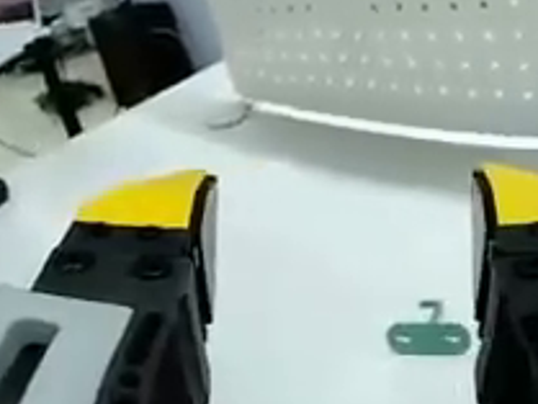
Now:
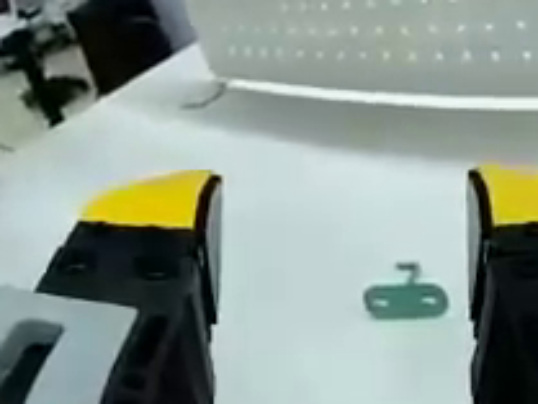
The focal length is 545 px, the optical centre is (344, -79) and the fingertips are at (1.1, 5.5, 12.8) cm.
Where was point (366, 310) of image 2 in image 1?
[389, 346]
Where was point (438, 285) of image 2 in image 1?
[461, 324]
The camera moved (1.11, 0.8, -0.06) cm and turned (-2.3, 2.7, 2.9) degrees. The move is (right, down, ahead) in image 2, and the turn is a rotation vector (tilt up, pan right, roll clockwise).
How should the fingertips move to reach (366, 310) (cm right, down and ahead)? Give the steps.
In image 1: (389, 346)
Lens distortion: too large to triangulate
Estimated depth ≈ 23.5 cm
Right of the camera ≈ 1.2 cm
Down from the camera ≈ 20.6 cm
From the fingertips = (right, down, depth) - fingertips = (1.2, 20.6, 23.5) - (1.1, 5.5, 12.8) = (0.1, 15.1, 10.7) cm
Is that point where the fingertips would close? no
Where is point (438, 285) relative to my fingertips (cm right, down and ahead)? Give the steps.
In image 1: (461, 324)
Lens distortion: too large to triangulate
Estimated depth ≈ 24.9 cm
Right of the camera ≈ 5.2 cm
Down from the camera ≈ 20.1 cm
From the fingertips = (right, down, depth) - fingertips = (5.2, 20.1, 24.9) - (1.1, 5.5, 12.8) = (4.1, 14.6, 12.1) cm
Is that point where the fingertips would close? no
